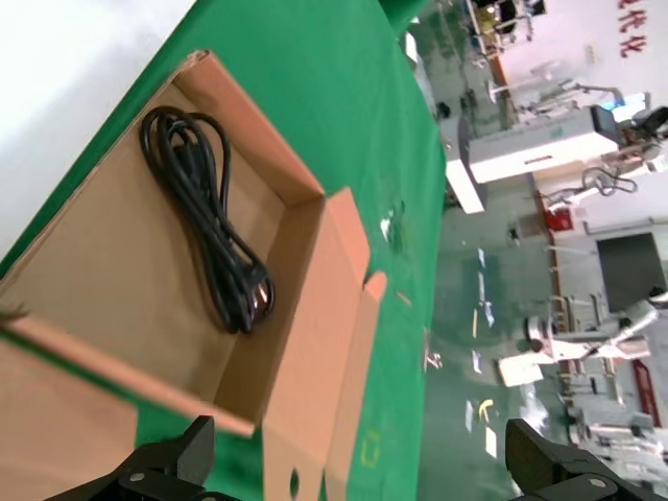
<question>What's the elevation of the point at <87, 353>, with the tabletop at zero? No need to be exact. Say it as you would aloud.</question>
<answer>Two inches</answer>
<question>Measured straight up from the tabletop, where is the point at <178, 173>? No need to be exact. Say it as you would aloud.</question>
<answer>One inch</answer>
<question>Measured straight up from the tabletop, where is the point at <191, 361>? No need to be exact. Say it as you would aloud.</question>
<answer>Zero inches</answer>
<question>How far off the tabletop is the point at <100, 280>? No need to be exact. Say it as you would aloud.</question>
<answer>Zero inches</answer>
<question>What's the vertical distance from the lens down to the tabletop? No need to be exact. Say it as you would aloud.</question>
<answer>Eleven inches</answer>
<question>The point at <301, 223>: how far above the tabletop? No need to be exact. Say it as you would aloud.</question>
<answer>One inch</answer>
